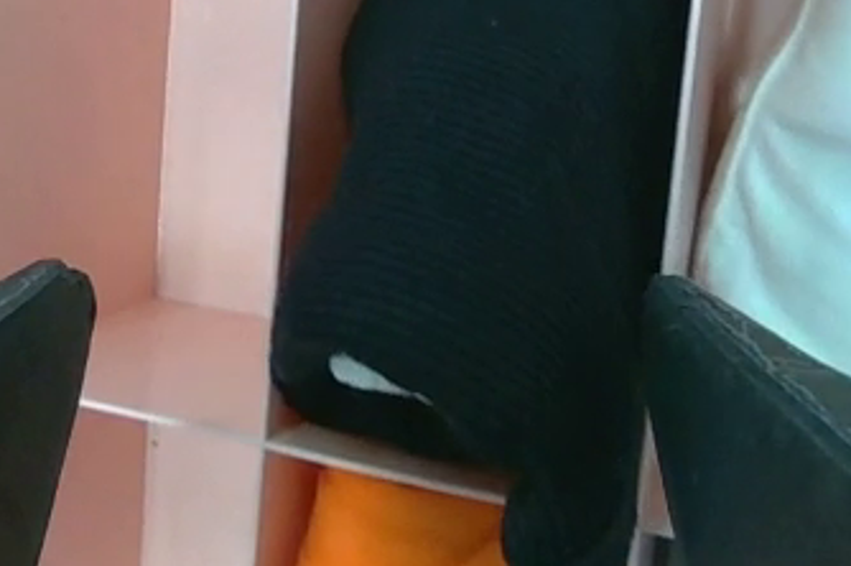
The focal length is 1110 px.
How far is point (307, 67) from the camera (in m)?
0.172
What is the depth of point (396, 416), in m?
0.173
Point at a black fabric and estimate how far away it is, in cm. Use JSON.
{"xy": [472, 261], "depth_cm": 15.6}
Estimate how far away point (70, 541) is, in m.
0.236
